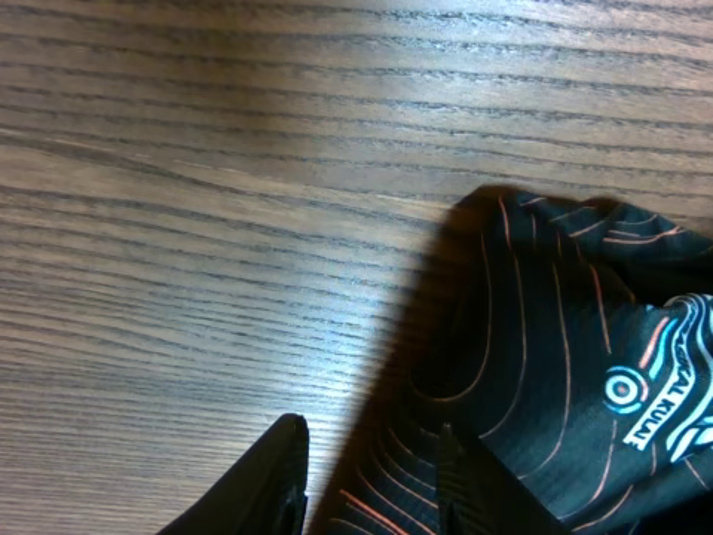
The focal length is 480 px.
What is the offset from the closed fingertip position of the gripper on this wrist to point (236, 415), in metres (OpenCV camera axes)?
(-0.044, 0.016, 0.071)

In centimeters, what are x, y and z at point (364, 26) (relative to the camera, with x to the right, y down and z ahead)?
(0.2, -5.5, 11.0)

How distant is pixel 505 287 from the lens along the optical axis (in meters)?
0.131

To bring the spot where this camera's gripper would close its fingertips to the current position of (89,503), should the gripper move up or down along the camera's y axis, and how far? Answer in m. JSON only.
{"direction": "down", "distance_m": 0.055}

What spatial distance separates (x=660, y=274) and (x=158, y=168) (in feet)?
0.475

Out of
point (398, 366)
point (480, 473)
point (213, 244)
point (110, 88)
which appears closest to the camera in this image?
point (480, 473)

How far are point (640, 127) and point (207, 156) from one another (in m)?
0.113

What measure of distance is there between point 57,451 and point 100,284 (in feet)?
0.239

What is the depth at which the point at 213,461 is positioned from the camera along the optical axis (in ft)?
0.578

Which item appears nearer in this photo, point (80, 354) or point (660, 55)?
point (660, 55)

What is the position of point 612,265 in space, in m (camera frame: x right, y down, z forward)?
(0.074, -0.001, 0.137)

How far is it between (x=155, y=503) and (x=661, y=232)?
0.654 ft

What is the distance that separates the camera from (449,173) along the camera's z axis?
0.128 meters

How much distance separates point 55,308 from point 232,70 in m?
0.087

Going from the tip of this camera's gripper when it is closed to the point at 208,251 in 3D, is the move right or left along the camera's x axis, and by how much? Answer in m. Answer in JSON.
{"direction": "left", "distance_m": 0.044}

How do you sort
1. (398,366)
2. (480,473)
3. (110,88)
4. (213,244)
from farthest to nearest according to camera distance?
(398,366), (213,244), (110,88), (480,473)

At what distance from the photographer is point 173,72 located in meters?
0.114

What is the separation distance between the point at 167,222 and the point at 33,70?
0.044m

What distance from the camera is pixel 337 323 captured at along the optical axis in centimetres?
14.9

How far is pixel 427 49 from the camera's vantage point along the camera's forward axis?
113 millimetres

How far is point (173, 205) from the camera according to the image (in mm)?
129

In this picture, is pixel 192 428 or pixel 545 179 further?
pixel 192 428

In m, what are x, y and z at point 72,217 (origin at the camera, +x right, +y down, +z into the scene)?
(-0.075, -0.013, 0.130)

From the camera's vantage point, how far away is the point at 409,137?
0.123m

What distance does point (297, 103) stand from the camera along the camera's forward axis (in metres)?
0.118

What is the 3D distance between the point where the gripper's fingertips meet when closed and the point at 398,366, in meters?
0.065
